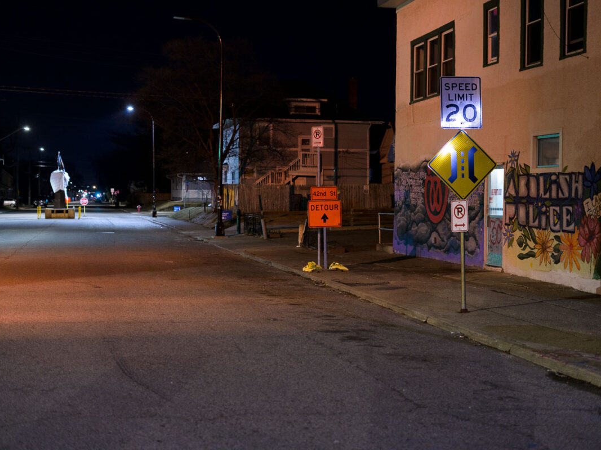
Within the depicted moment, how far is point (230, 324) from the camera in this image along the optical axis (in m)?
9.90

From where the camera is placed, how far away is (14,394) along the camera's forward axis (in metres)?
6.27

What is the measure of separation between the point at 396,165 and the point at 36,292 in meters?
11.4

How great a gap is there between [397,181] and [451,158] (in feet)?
32.3

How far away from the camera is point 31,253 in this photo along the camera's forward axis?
2117 centimetres

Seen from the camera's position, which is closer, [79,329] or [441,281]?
[79,329]

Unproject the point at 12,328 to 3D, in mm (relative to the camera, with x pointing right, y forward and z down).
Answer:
(-4025, 9435, 1446)

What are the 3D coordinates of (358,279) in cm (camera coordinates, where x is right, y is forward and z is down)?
(131, 1507, 124)

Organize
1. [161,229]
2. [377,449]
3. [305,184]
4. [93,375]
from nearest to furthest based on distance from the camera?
[377,449] → [93,375] → [161,229] → [305,184]

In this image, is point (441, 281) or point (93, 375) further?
point (441, 281)

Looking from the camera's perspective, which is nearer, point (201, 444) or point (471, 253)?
point (201, 444)

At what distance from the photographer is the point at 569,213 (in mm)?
13203

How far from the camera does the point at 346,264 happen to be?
1826 cm

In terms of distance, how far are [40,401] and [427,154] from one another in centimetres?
1436

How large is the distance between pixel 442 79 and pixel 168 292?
21.8 ft

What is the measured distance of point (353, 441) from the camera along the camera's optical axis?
16.8ft

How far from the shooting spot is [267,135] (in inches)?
1879

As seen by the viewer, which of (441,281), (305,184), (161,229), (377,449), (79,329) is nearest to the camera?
(377,449)

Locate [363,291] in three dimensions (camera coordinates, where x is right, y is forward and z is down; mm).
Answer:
(1256, 13309, 1317)

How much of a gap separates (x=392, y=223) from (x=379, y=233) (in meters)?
12.7

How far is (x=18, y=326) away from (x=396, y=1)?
14758 mm

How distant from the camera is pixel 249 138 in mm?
46659

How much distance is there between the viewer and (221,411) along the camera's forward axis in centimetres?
580
